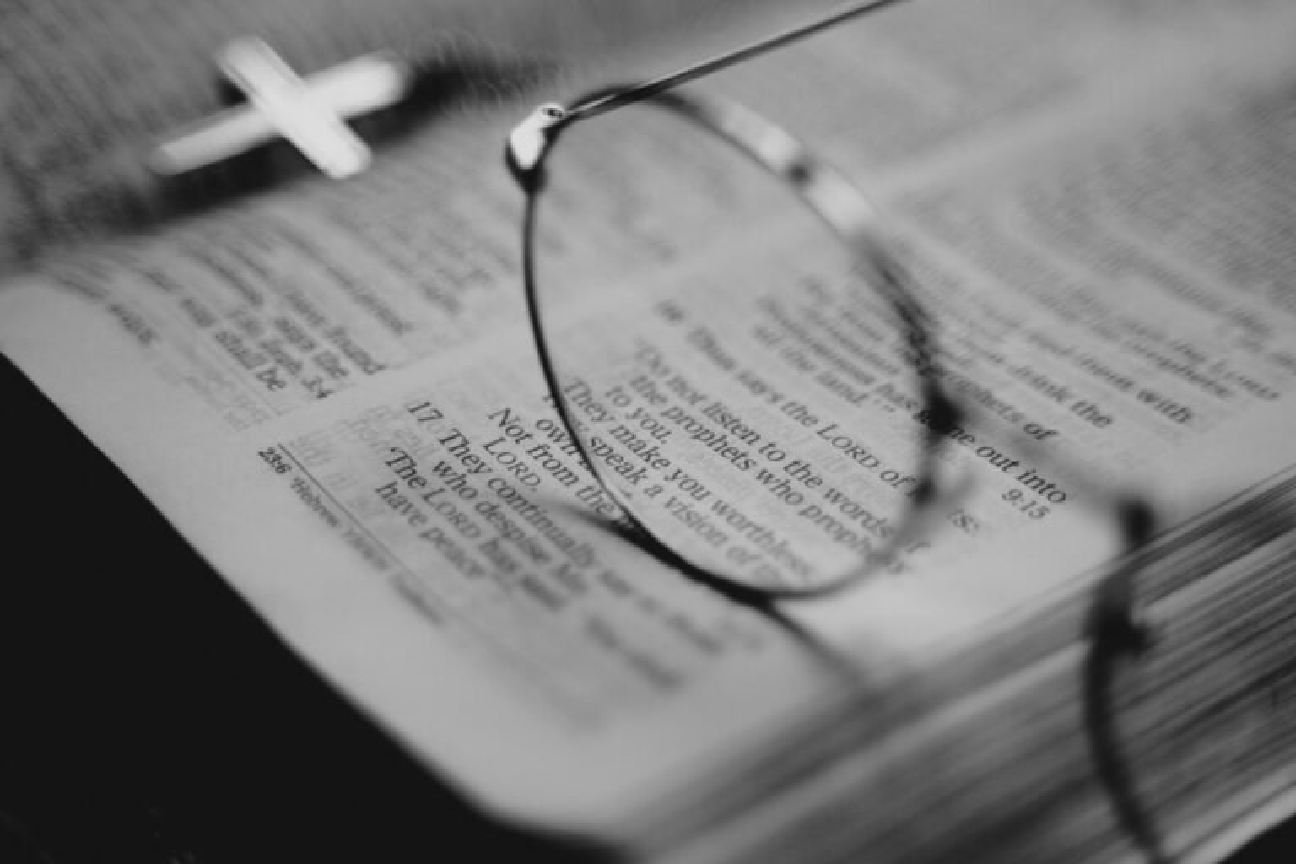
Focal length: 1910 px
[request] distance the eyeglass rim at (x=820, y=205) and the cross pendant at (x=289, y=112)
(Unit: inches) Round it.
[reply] I get 3 inches.
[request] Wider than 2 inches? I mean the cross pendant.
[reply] No.
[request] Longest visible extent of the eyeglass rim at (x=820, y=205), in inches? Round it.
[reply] About 2 inches.
